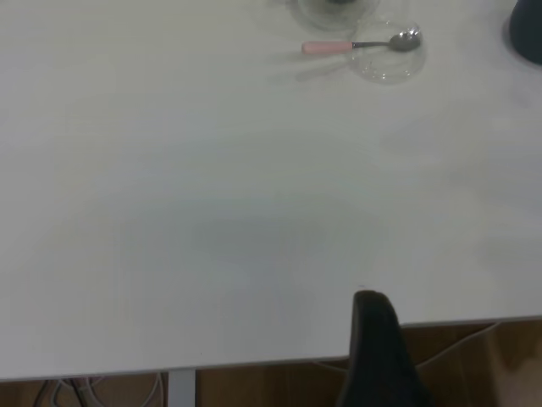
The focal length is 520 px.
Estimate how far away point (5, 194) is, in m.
0.507
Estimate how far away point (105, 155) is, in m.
0.526
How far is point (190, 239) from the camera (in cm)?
48.8
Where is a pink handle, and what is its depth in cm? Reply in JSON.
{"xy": [313, 47], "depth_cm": 58.0}
